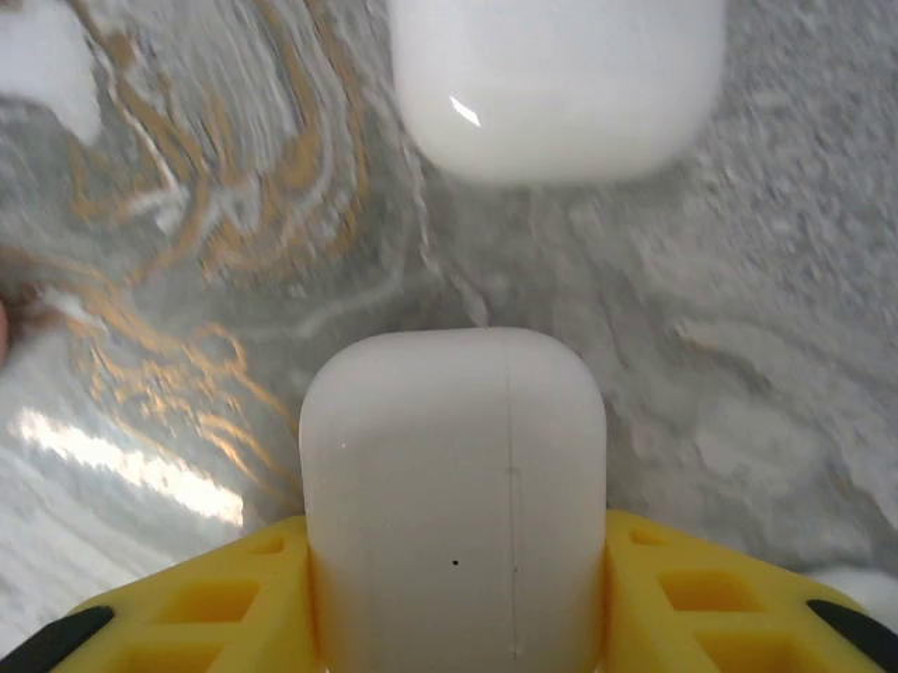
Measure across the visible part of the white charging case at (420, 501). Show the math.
Actual size ≈ 4.3 cm
Edges: (306, 501), (604, 501)
Size in the image = 604 - 306 = 298 px
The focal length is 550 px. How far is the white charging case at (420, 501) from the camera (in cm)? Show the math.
Distance from the camera = focal length * actual size / size in the image = 550 * 4.3 / 298 = 7.9 cm
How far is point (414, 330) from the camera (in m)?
0.091
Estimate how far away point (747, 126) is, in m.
0.089
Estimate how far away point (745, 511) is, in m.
0.099
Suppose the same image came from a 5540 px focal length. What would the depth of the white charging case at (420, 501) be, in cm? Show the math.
Distance from the camera = focal length * actual size / size in the image = 5540 * 4.3 / 298 = 79.9 cm
